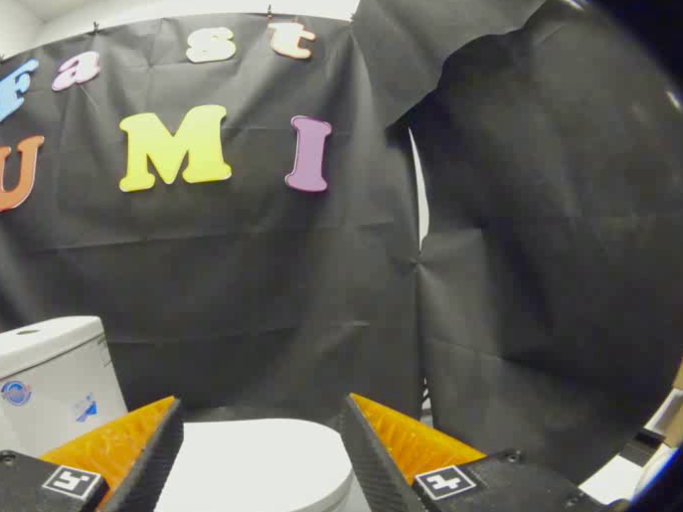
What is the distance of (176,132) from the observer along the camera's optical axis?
91.8cm

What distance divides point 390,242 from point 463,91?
62.9 cm

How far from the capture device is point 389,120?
3.385 ft

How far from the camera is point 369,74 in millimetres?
1073

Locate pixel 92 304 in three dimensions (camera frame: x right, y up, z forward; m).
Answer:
(-0.857, -0.188, 0.859)

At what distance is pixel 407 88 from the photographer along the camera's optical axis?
0.880 metres

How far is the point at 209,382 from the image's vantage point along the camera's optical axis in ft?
3.374

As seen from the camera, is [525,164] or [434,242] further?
[434,242]

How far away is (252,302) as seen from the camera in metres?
1.069

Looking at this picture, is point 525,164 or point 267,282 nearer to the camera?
point 525,164

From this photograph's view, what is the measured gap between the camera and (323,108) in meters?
1.088

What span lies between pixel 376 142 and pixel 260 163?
1.383 ft

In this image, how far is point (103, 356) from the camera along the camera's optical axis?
1.670 feet

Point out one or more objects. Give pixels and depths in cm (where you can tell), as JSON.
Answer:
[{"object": "white rectangular cistern", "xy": [30, 382], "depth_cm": 25.6}, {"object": "white plastic toilet lid", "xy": [259, 466]}]

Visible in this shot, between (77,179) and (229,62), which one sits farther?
(229,62)

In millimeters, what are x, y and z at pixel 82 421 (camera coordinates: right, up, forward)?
(-442, -341, 350)

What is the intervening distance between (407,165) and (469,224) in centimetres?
35.8

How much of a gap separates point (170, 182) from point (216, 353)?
0.711 m
